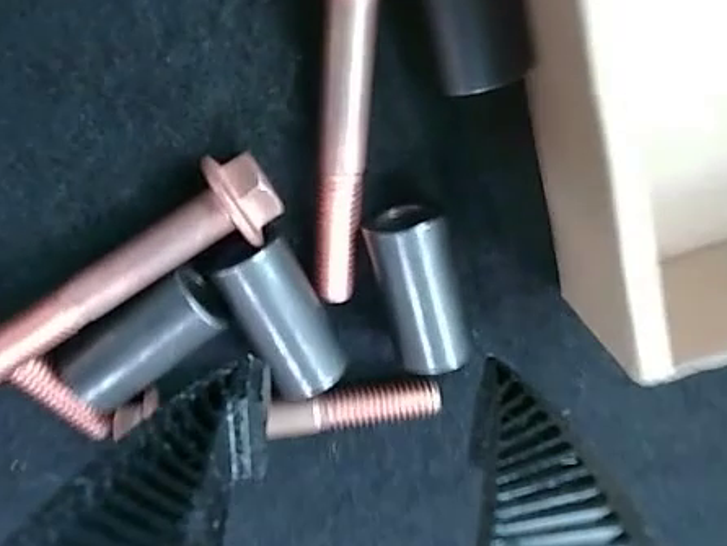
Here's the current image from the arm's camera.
<question>Tell me how far into the scene the point at 726,108 sits, measured from the camera.</question>
<answer>The camera is 0.173 m from the point at 726,108.</answer>
<question>Give a pixel on a long bolt, and its distance along the optical axis in m.</question>
<answer>346,98, 0.149 m</answer>
<question>Give the pixel coordinates of a cardboard box.</question>
<answer>589,131</answer>
<question>At which pixel can you see a sleeve, and how far away, in m?</question>
<answer>419,289, 0.168 m</answer>
